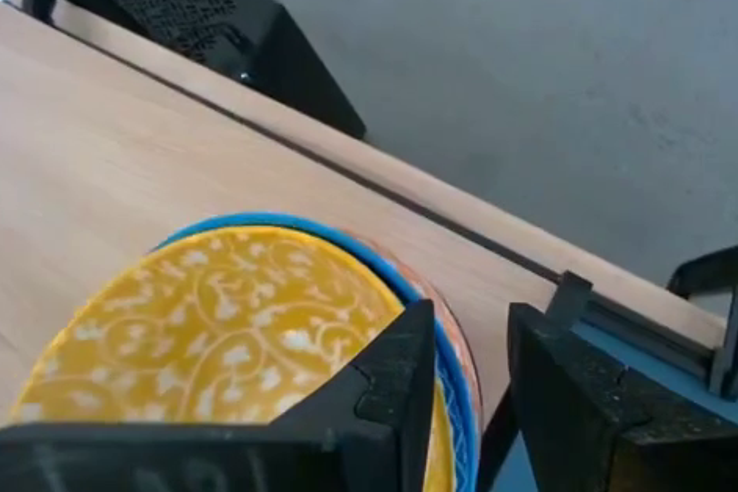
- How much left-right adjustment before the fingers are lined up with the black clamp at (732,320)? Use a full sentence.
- The lateral shift required before the jaws line up with the black clamp at (732,320) is 182 mm right.
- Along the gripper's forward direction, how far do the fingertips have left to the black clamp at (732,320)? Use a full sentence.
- The fingertips would draw even with the black clamp at (732,320) after a forward move of 178 mm.
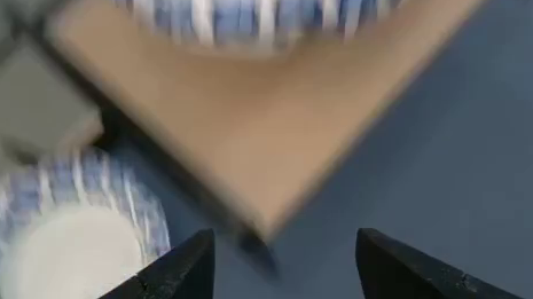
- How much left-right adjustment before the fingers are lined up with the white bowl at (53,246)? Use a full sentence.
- The lateral shift required before the jaws line up with the white bowl at (53,246) is 201 mm left.
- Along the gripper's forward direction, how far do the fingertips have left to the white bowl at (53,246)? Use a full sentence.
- The fingertips would draw even with the white bowl at (53,246) after a forward move of 214 mm.
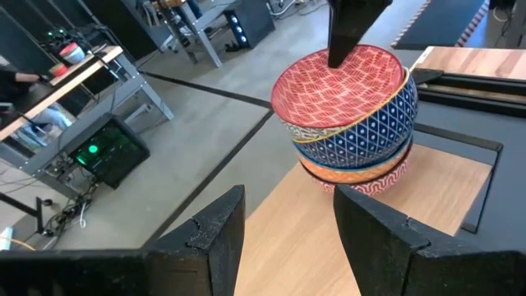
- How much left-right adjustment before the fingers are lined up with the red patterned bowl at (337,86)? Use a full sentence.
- The lateral shift required before the jaws line up with the red patterned bowl at (337,86) is 58 mm right.
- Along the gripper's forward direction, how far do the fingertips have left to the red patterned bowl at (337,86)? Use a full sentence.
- The fingertips would draw even with the red patterned bowl at (337,86) after a forward move of 164 mm.
